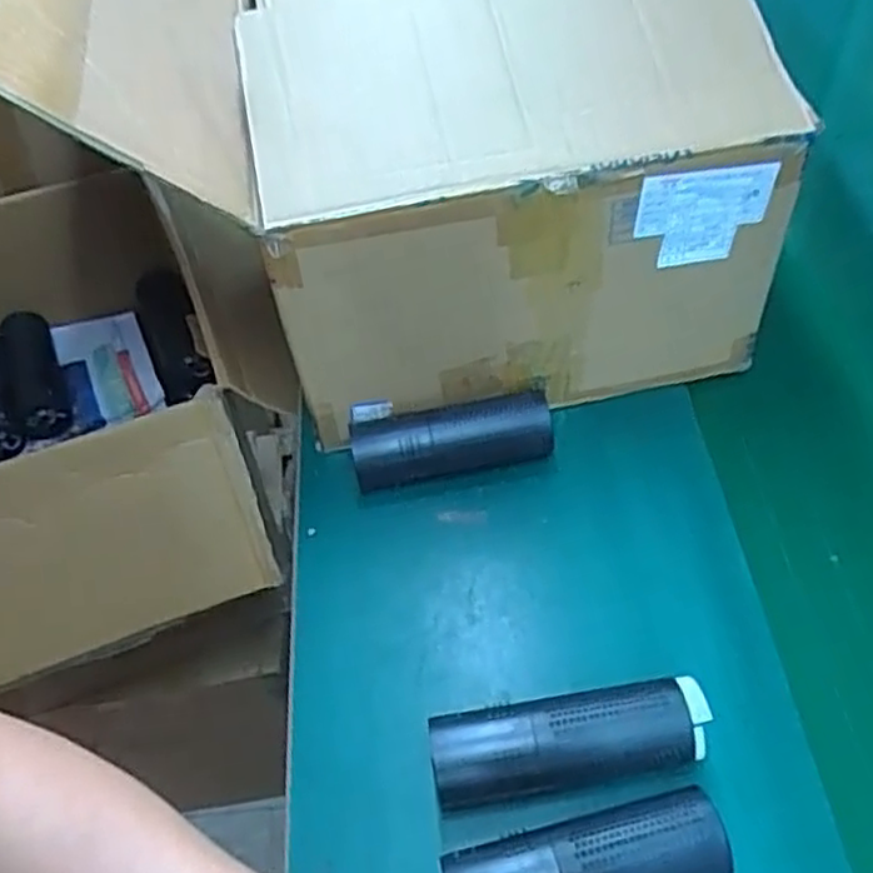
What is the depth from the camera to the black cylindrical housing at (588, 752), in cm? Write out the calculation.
Edges: (432, 766), (712, 718)
Actual span parallel to the image plane ≈ 18.2 cm
Span in the image = √((712 − 432)² + (766 − 718)²) = 284 px
Focal length ≈ 880 px
Depth = focal length × actual span ÷ span in the image = 880 × 18.2 ÷ 284 = 56.4 cm
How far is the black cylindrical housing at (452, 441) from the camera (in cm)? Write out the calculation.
Edges: (352, 459), (551, 420)
Actual span parallel to the image plane ≈ 16.9 cm
Span in the image = √((551 − 352)² + (459 − 420)²) = 203 px
Depth = focal length × actual span ÷ span in the image = 880 × 16.9 ÷ 203 = 73.3 cm
